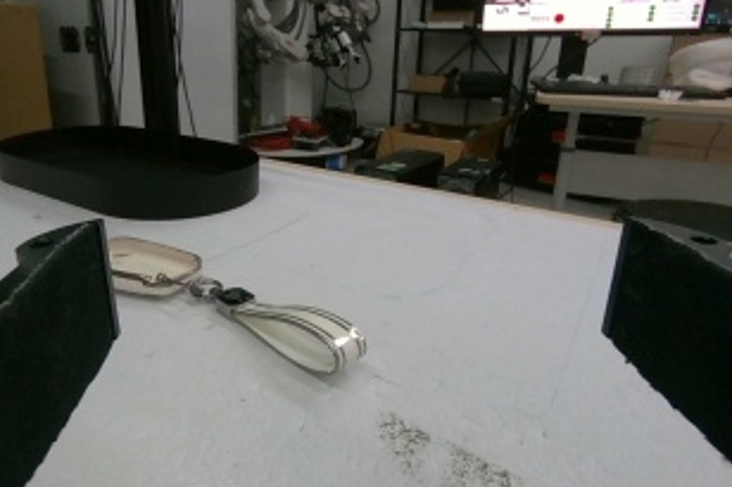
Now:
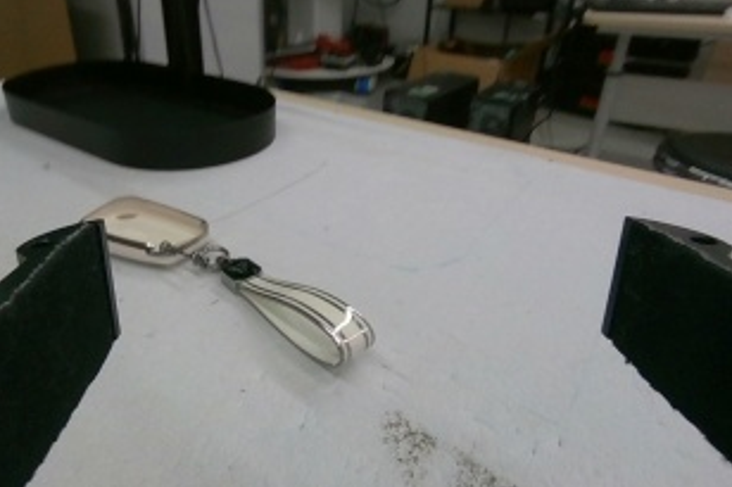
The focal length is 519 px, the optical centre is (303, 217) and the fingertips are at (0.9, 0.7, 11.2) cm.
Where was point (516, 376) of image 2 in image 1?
[500, 381]
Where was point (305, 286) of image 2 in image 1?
[301, 306]
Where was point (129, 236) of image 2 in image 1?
[125, 269]
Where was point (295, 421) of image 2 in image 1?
[295, 424]
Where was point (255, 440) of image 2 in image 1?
[257, 441]
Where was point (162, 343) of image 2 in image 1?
[161, 362]
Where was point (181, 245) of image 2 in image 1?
[177, 278]
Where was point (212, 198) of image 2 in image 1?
[202, 242]
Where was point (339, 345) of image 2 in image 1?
[334, 350]
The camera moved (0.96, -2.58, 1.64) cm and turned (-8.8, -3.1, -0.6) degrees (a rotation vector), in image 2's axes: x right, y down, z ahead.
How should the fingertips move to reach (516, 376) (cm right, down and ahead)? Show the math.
In image 1: (500, 381)
Lens distortion: small
With the camera's turn undone = (500, 381) rotated by (8.8, 3.1, 0.6) degrees = (524, 301)
Parallax in y = 301 − 376 = -75 px
Pixels from centre = 301 − 217 = 84 px
Depth = (focal length × move down − pixels from centre × move ahead) / parallax = (519 × (-2.58) − 84 × 1.64) / (-75) = (-1339.02 − 137.76) / (-75) = -1476.78 / (-75) = 19.7 cm
Right of the camera = (x − centre x) × depth / focal length = (516 − 303) × 19.7 / 519 = 8.1 cm
Down from the camera = (y − centre y) × depth / focal length = (376 − 217) × 19.7 / 519 = 6.0 cm
From the fingertips = (right, down, depth) − fingertips = (8.1, 6.0, 19.7) − (0.9, 0.7, 11.2) = (7.2, 5.3, 8.5) cm
Between the fingers? no
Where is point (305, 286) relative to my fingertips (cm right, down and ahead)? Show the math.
In image 1: (301, 306)
Lens distortion: small
With the camera's turn undone = (301, 306) rotated by (8.8, 3.1, 0.6) degrees = (328, 226)
Parallax in y = 226 − 286 = -60 px
Pixels from centre = 226 − 217 = 9 px
Depth = (focal length × move down − pixels from centre × move ahead) / parallax = (519 × (-2.58) − 9 × 1.64) / (-60) = (-1339.02 − 14.76) / (-60) = -1353.78 / (-60) = 22.6 cm
Right of the camera = (x − centre x) × depth / focal length = (305 − 303) × 22.6 / 519 = 0.1 cm
Down from the camera = (y − centre y) × depth / focal length = (286 − 217) × 22.6 / 519 = 3.0 cm
From the fingertips = (right, down, depth) − fingertips = (0.1, 3.0, 22.6) − (0.9, 0.7, 11.2) = (-0.8, 2.3, 11.4) cm
Between the fingers? no
